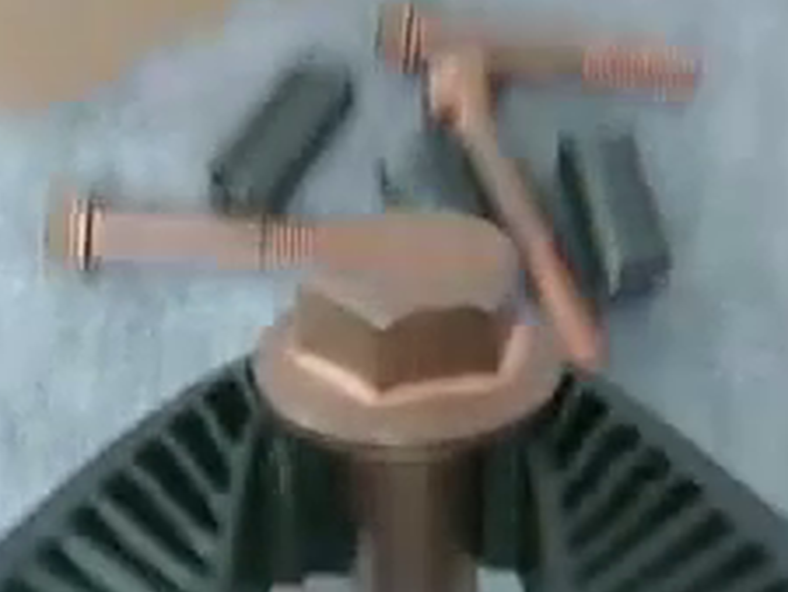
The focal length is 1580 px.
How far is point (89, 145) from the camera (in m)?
0.35
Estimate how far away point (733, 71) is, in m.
0.37
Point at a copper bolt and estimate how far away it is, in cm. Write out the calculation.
Pixel: (415, 33)
Edge pixels: (380, 35), (697, 65)
Size in pixels = √((697 - 380)² + (65 - 35)²) = 318 px
Physical size ≈ 7.4 cm
Distance = focal length · physical size / size in pixels = 1580 · 7.4 / 318 = 36.8 cm
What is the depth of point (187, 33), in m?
0.37
